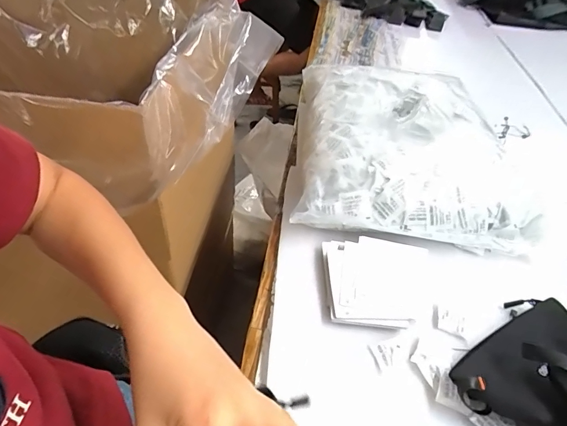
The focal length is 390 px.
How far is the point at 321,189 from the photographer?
1.814 ft

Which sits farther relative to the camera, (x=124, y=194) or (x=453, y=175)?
(x=453, y=175)

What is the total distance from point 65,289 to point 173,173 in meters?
0.218

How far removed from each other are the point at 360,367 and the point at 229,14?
0.606 meters

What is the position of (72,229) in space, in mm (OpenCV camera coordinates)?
(-181, 14, 338)

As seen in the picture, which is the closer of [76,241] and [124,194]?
[76,241]

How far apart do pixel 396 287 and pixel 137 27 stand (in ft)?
2.260

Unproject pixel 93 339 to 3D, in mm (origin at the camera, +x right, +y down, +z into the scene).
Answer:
(-210, 140, 435)

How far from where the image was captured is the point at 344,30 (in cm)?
134.9

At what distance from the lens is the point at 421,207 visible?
54.4 cm

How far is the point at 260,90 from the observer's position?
2341 mm

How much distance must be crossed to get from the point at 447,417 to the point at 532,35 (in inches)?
78.76

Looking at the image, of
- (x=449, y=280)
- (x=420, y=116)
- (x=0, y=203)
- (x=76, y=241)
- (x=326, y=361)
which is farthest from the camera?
(x=420, y=116)

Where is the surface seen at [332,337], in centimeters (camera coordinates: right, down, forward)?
(5.7, 14.5, 45.9)

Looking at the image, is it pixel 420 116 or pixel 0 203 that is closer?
pixel 0 203

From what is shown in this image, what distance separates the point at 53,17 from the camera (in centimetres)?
79.5

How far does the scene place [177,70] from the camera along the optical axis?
50.8 centimetres

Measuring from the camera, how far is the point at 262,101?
7.361ft

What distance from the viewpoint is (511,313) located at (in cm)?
50.3

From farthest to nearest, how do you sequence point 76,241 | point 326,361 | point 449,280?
point 449,280
point 326,361
point 76,241

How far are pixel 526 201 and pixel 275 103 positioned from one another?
5.937 feet

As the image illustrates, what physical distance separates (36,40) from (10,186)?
681 millimetres

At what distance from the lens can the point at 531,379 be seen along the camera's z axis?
0.399m
